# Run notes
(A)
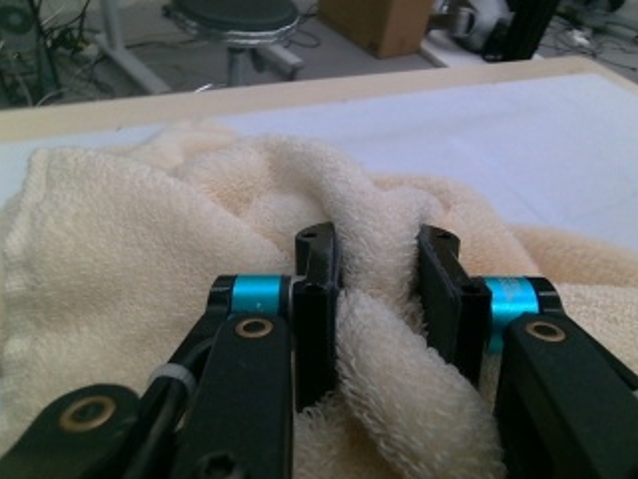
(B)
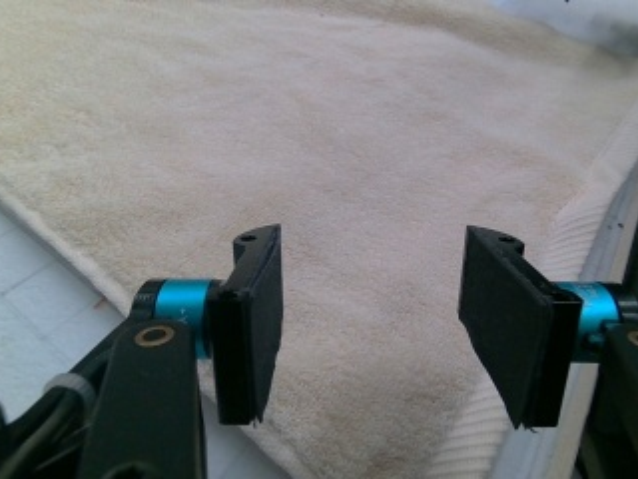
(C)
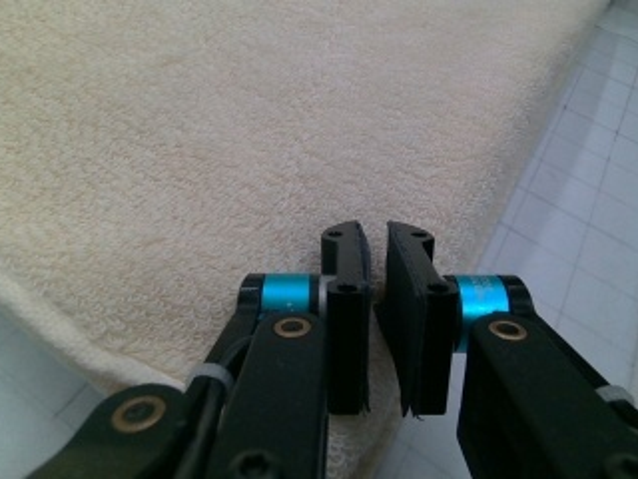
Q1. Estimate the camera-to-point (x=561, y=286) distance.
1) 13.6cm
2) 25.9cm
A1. 1) 13.6cm

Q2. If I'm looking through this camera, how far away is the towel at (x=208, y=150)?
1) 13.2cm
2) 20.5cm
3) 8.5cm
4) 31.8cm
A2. 1) 13.2cm

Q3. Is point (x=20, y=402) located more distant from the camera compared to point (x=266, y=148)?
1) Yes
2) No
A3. 2) No

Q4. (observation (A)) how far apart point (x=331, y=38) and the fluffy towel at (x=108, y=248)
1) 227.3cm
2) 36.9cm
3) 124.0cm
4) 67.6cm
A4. 1) 227.3cm

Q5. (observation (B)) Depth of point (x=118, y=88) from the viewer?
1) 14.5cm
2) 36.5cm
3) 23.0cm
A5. 3) 23.0cm

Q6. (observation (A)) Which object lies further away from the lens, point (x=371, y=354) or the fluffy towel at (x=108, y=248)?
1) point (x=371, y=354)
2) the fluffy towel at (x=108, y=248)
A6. 2) the fluffy towel at (x=108, y=248)

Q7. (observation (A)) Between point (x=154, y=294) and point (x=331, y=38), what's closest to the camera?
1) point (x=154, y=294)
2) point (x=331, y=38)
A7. 1) point (x=154, y=294)

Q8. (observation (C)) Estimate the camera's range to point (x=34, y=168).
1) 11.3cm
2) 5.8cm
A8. 1) 11.3cm

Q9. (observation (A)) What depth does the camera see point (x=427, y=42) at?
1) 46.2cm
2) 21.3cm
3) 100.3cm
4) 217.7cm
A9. 4) 217.7cm

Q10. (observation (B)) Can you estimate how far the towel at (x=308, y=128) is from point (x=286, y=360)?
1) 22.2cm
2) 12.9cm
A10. 2) 12.9cm

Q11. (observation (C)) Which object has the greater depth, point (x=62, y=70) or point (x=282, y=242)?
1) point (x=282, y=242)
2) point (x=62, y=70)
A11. 2) point (x=62, y=70)

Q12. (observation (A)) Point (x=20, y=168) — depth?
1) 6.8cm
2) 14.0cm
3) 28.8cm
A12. 3) 28.8cm

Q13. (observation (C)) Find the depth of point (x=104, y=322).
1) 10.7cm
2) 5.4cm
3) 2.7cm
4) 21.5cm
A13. 1) 10.7cm

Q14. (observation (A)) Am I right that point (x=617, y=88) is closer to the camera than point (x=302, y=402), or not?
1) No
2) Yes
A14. 1) No

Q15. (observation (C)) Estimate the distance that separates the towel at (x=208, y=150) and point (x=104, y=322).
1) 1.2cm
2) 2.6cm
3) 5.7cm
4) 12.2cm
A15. 3) 5.7cm

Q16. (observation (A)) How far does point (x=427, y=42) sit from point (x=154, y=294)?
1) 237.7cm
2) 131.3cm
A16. 1) 237.7cm

